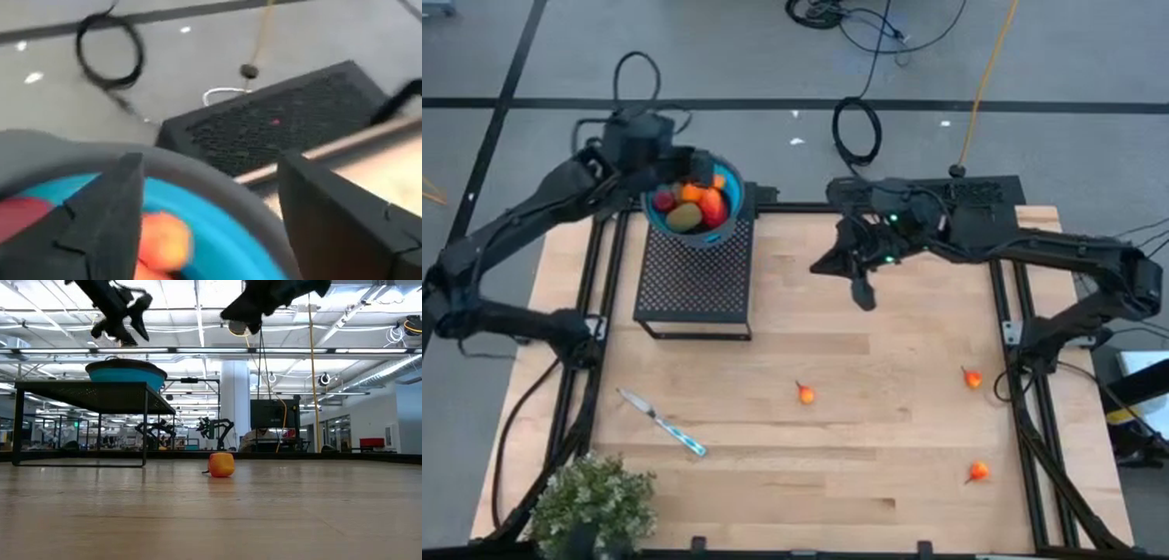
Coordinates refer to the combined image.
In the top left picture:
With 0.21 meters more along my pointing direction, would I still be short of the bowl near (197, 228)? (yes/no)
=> no
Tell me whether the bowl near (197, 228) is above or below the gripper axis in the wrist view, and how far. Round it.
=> down by 0.09 meters
